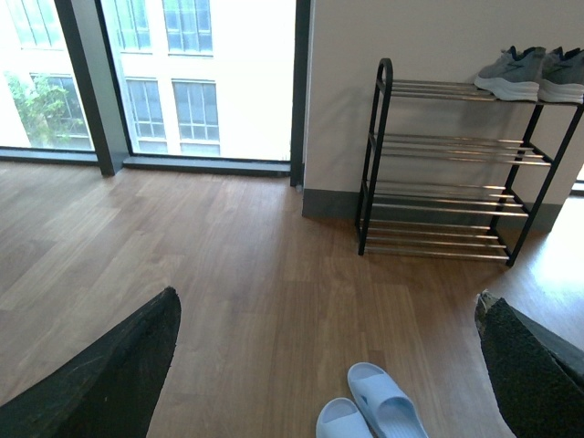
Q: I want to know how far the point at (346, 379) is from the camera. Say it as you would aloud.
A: seven hundred fifty-eight millimetres
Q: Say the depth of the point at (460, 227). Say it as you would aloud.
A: one thousand two hundred forty-one millimetres
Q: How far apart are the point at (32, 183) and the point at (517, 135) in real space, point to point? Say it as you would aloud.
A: one thousand seven hundred ninety-three millimetres
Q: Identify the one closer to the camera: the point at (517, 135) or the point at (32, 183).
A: the point at (517, 135)
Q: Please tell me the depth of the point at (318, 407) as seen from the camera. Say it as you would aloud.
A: seven hundred five millimetres
